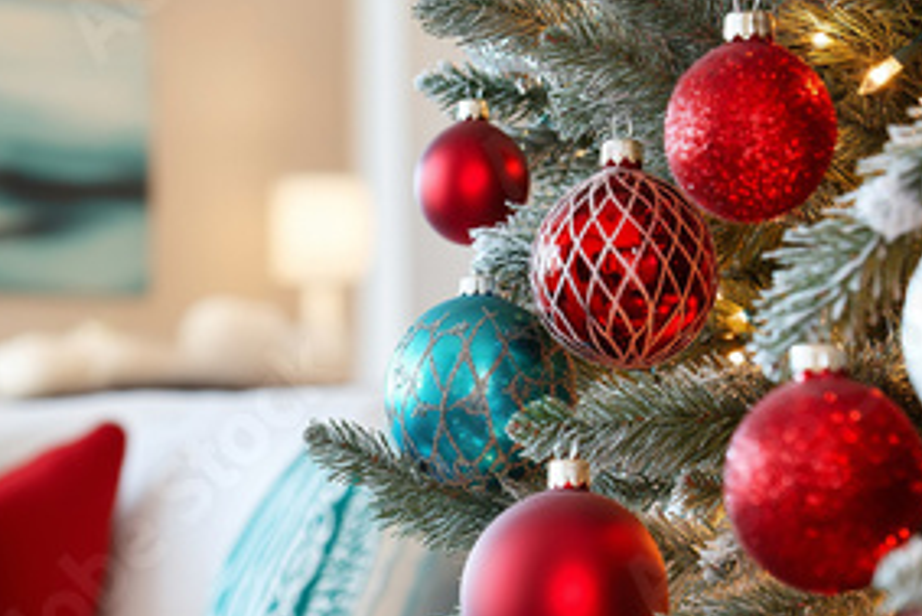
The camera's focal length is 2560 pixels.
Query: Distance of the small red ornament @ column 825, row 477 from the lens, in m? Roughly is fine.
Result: 0.88 meters
